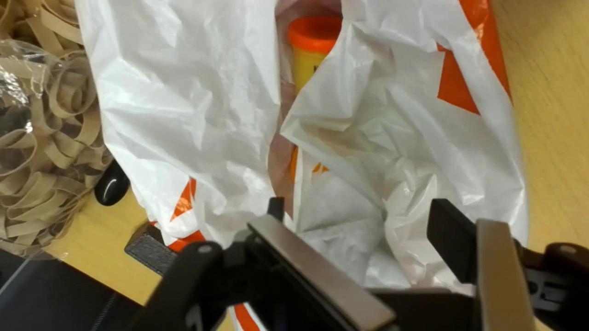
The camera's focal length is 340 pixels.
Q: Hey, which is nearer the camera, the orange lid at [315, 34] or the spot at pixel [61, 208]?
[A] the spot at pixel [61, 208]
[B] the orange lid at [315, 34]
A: B
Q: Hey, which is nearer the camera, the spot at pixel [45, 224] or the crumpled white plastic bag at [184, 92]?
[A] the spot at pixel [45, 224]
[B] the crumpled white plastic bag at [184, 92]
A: B
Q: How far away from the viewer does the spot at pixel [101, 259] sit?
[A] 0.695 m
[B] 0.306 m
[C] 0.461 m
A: C
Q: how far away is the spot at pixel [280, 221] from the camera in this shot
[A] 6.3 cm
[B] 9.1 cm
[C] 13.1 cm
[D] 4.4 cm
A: C
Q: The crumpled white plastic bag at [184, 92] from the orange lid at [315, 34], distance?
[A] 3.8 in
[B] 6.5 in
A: A
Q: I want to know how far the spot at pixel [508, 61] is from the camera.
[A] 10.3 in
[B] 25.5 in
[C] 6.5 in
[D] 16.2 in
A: A
